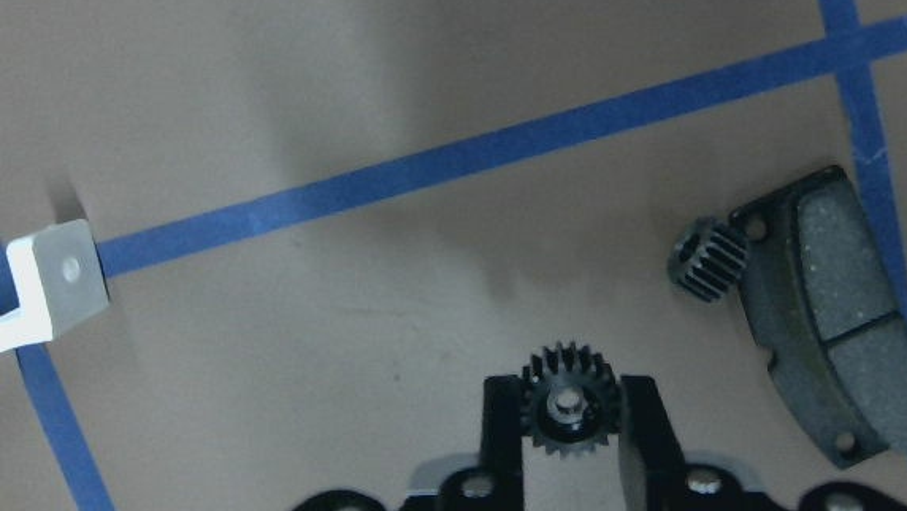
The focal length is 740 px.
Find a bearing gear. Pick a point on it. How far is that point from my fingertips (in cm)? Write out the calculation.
Where the fingertips would meet: pixel (568, 422), depth ≈ 16.0 cm
Bearing gear: pixel (573, 394), depth ≈ 15.2 cm
Ahead = object depth - fingertip depth = 15.2 - 16.0 = -0.8 cm
Right of the fingertips ≈ 0.0 cm
Down from the fingertips ≈ -0.9 cm
Distance = √(ahead² + right² + down²) = √((-0.8)² + 0.0² + (-0.9)²) = 1.2 cm
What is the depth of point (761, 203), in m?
0.21
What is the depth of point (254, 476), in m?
0.21
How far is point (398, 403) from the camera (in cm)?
21.2
